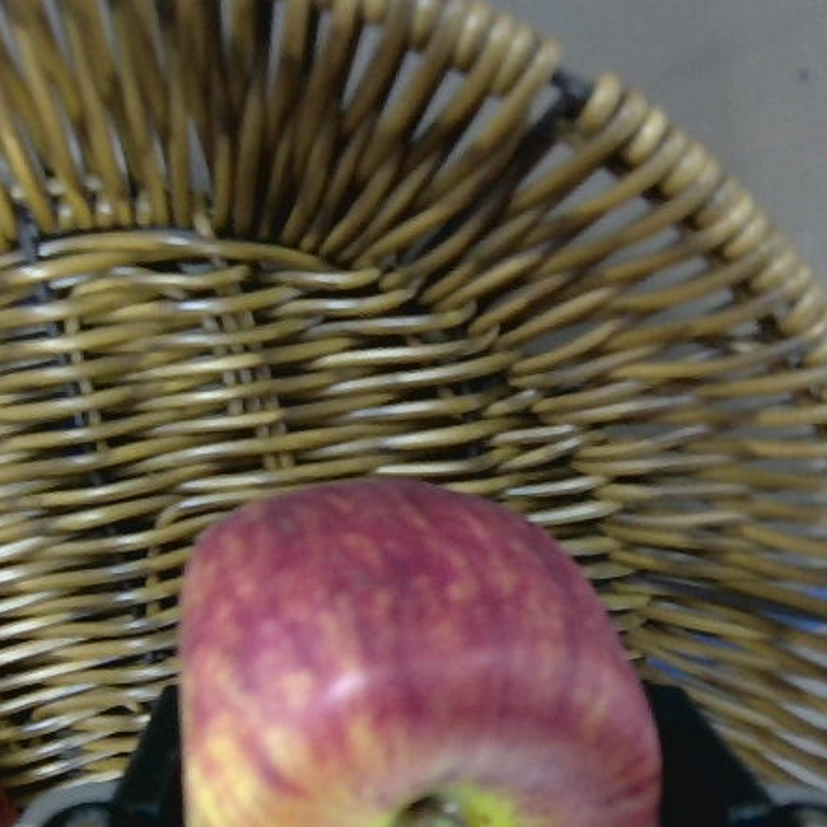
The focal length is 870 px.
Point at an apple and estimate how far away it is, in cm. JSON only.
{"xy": [415, 708], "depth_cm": 9.5}
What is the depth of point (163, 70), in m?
0.115
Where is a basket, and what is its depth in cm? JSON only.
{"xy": [99, 269], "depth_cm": 14.6}
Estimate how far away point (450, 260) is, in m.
0.138
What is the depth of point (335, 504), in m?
0.120
